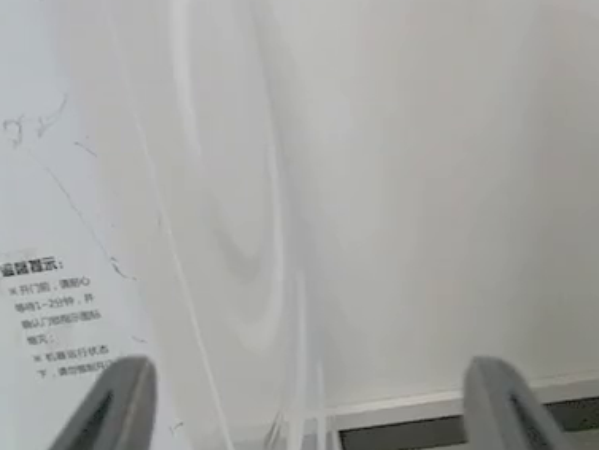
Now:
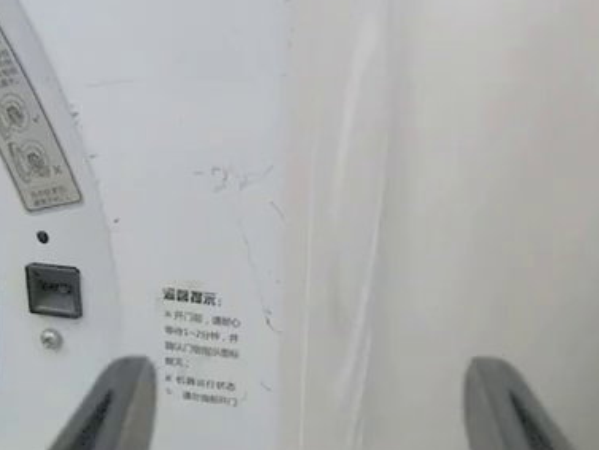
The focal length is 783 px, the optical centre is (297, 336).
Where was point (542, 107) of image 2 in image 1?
[406, 0]
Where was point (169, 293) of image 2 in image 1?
[6, 269]
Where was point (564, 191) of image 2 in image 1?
[452, 80]
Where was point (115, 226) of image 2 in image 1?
out of view
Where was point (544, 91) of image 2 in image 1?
out of view
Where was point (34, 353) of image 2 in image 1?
out of view
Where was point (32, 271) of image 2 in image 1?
out of view
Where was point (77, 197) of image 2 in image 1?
out of view
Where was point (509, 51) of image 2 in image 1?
out of view
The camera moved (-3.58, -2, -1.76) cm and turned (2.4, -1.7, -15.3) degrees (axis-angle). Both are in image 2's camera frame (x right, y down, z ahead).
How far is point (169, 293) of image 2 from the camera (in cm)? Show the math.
Same point in image 1: (6, 269)
Lens distortion: small
Without the rotation = (6, 269) rotated by (-2.4, 1.7, 15.3) degrees = (56, 232)
Shift in x = 56 - 169 = -113 px
Pixels from centre = 56 - 297 = -241 px
Depth = (focal length * move right - pixels from centre * move ahead) / shift = (783 * (-3.58) - (-241) * (-1.76)) / (-113) = (-2803.14 - 424.16) / (-113) = -3227.3 / (-113) = 28.6 cm
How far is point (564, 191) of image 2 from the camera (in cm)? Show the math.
Same point in image 1: (452, 80)
Lens distortion: small
Without the rotation = (452, 80) rotated by (-2.4, 1.7, 15.3) degrees = (532, 166)
Shift in x = 532 - 564 = -32 px
Pixels from centre = 532 - 297 = 235 px
Depth = (focal length * move right - pixels from centre * move ahead) / shift = (783 * (-3.58) - 235 * (-1.76)) / (-32) = (-2803.14 - (-413.6)) / (-32) = -2389.54 / (-32) = 74.7 cm
